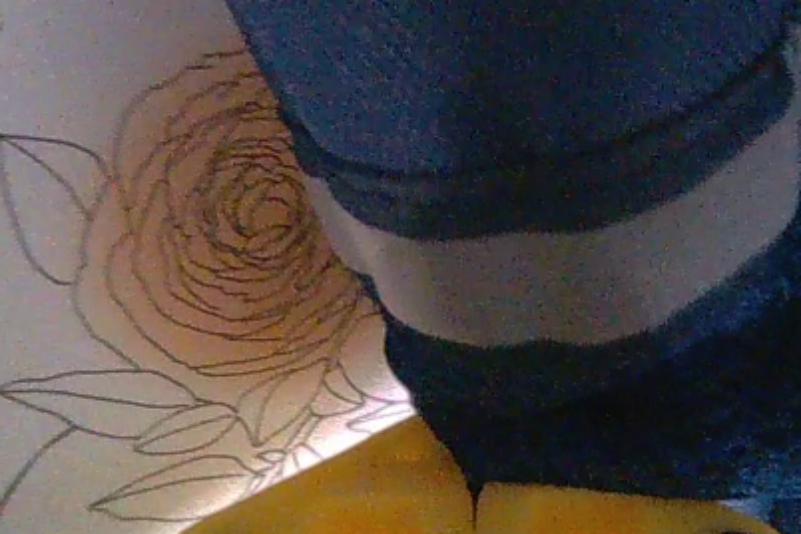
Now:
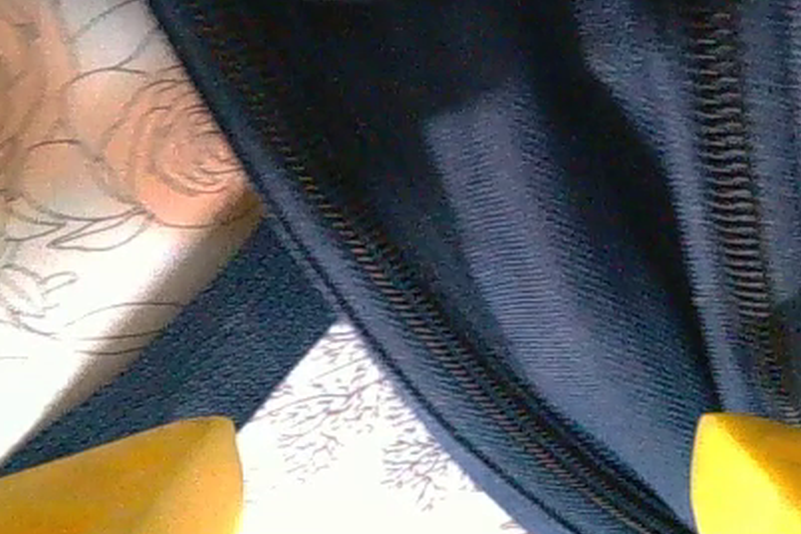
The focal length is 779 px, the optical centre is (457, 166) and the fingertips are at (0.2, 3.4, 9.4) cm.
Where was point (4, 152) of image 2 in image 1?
[340, 317]
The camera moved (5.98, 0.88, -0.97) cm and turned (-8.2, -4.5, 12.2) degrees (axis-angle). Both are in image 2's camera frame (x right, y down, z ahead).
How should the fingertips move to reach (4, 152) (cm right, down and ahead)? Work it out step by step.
Same point in image 1: (340, 317)
Lens distortion: small
With the camera's turn undone = (340, 317) rotated by (8.2, 4.5, -12.2) degrees = (425, 218)
Disparity in x = 425 − 4 = 421 px
Pixels from centre = 425 − 457 = -32 px
Depth = (focal length × move right − pixels from centre × move ahead) ÷ disparity = (779 × 5.98 − (-32) × (-0.97)) ÷ 421 = (4658.42 − 31.04) ÷ 421 = 4627.38 ÷ 421 = 11.0 cm
Right of the camera = (x − centre x) × depth ÷ focal length = (4 − 457) × 11.0 ÷ 779 = -6.4 cm
Down from the camera = (y − centre y) × depth ÷ focal length = (152 − 166) × 11.0 ÷ 779 = -0.2 cm
From the fingertips = (right, down, depth) − fingertips = (-6.4, -0.2, 11.0) − (0.2, 3.4, 9.4) = (-6.6, -3.6, 1.6) cm
Would the fingertips close on that exact spot? no
